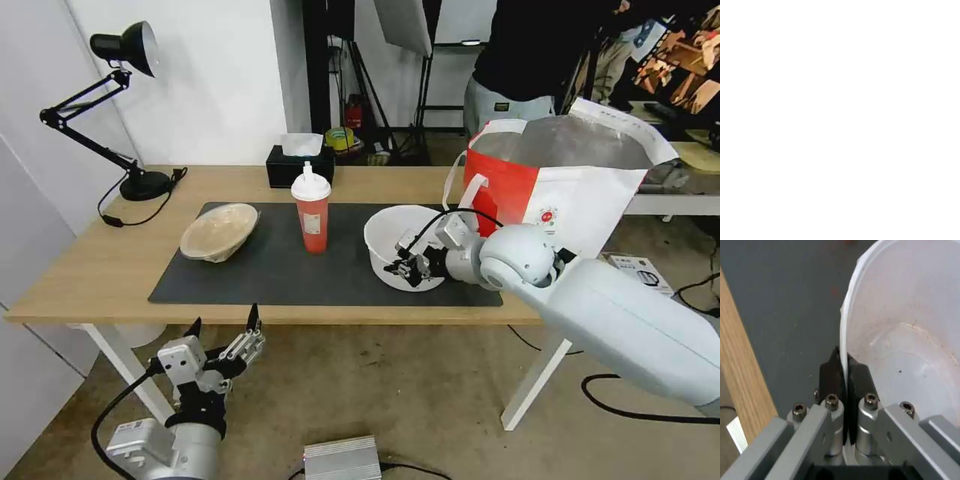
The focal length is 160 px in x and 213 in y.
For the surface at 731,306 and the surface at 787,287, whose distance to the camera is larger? surface at 787,287
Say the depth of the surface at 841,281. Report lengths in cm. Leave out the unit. 23.7
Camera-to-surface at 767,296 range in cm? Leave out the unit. 19.5
